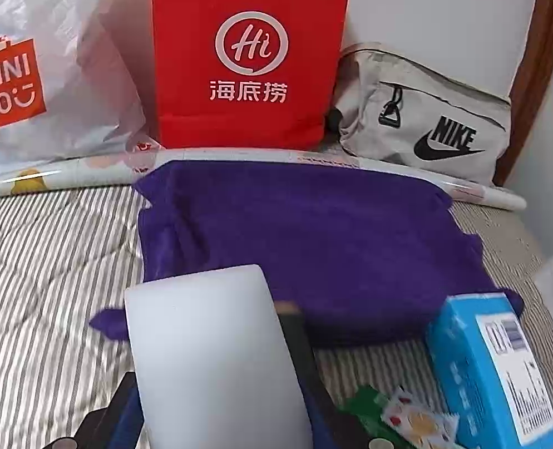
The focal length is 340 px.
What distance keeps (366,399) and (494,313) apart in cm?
14.1

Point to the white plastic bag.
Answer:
[43, 58]

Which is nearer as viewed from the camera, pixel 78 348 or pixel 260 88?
pixel 78 348

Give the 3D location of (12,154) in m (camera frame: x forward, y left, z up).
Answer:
(0.313, 0.303, 0.102)

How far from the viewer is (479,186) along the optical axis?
49.8 cm

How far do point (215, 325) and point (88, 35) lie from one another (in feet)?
1.123

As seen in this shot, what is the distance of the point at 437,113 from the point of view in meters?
0.453

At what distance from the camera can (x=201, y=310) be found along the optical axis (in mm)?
104

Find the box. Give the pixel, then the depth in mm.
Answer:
(499,380), 204 mm

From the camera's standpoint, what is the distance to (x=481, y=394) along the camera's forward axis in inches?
7.97

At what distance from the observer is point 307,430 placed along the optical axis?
95 mm

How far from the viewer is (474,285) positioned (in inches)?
12.90

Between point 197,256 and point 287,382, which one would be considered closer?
point 287,382

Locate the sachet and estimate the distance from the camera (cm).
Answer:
(421, 425), 20.5 cm

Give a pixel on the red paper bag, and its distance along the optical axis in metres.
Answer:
(248, 52), 0.379 metres

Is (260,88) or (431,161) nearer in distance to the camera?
(260,88)

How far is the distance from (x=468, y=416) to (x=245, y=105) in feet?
1.362

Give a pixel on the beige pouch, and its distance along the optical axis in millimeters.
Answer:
(426,119), 454 millimeters

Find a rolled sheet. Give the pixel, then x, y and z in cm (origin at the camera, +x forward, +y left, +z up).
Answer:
(70, 177), at (34.5, 23.3, 6.5)

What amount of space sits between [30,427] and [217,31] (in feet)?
1.409

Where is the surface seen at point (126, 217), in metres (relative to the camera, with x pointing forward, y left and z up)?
(0.339, 0.158, 0.011)

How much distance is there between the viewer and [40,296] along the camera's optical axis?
0.249 meters

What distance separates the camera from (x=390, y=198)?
1.370ft
